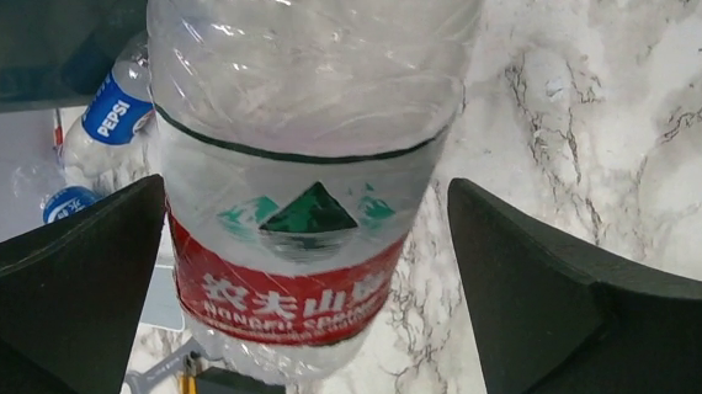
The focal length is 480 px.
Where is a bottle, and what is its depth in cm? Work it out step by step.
Location: (97, 138)
Opposite edges: (94, 93), (141, 125)
Size in the image = √((141 - 94)² + (125 - 93)²) = 57 px
Physical size ≈ 5.5 cm
Depth = focal length · physical size / size in the image = 480 · 5.5 / 57 = 46.3 cm
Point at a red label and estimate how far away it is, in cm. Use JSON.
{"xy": [322, 308], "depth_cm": 12.8}
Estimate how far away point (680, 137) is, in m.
0.27
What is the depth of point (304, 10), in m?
0.08
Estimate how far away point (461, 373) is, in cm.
35.1
